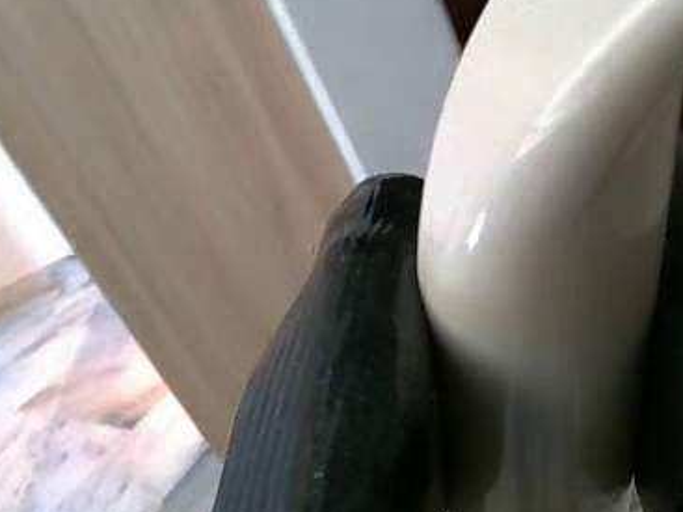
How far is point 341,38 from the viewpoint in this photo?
0.719 metres

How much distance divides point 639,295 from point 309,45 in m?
0.694

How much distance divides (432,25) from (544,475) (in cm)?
70.4

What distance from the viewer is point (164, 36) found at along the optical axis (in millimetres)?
1080

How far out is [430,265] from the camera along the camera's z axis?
2.53 inches

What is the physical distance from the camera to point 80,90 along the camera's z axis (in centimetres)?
109.3

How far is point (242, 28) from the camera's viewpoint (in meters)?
1.086

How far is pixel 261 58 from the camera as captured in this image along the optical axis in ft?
3.625

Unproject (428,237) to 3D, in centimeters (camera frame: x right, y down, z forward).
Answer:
(0.7, -0.2, 6.4)

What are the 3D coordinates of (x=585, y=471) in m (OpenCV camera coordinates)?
(0.023, 0.020, 0.070)

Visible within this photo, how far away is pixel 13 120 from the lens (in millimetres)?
1097

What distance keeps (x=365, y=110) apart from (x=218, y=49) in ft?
1.394

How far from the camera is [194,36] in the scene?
3.557ft

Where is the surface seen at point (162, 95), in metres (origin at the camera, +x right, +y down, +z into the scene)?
(-0.255, -0.231, 1.109)

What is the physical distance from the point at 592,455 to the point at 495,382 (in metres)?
0.013

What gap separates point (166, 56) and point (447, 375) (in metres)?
1.094

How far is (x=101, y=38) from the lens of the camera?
3.513 feet
